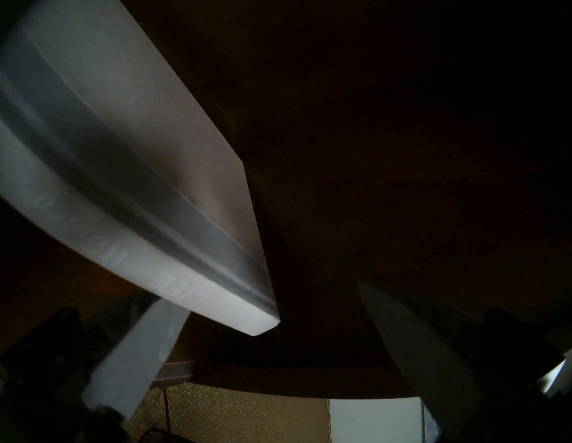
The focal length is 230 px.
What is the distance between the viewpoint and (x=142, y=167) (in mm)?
70

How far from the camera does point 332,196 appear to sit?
0.191 meters

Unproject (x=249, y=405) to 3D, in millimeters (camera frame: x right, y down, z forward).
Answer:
(-217, 1116, 1224)

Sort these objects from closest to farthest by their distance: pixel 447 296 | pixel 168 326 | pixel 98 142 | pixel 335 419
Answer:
pixel 98 142, pixel 168 326, pixel 447 296, pixel 335 419

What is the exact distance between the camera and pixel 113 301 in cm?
12.1

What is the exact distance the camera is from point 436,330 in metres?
0.062

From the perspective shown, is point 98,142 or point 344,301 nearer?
point 98,142

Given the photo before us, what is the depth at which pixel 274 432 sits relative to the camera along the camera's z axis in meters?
1.347

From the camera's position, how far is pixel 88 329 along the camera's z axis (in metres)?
0.052

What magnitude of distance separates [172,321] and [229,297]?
2.4 centimetres

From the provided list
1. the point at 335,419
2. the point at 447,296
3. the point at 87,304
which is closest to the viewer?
the point at 87,304

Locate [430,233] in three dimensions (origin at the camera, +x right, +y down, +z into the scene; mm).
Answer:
(97, 8, 145)

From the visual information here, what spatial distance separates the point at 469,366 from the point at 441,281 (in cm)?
10.0

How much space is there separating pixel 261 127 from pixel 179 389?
3.699 feet

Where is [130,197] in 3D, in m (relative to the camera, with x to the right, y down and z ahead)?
(-0.043, -0.007, 0.059)

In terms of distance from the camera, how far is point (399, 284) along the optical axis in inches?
5.61

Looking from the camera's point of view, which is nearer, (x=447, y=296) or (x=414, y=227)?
(x=447, y=296)

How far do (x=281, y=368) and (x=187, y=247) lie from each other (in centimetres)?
12.5

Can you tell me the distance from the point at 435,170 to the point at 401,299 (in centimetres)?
12.5

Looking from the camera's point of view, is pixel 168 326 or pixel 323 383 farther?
pixel 323 383

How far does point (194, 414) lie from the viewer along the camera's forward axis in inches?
34.88

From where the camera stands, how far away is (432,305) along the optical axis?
0.072 m

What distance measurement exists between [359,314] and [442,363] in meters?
0.092
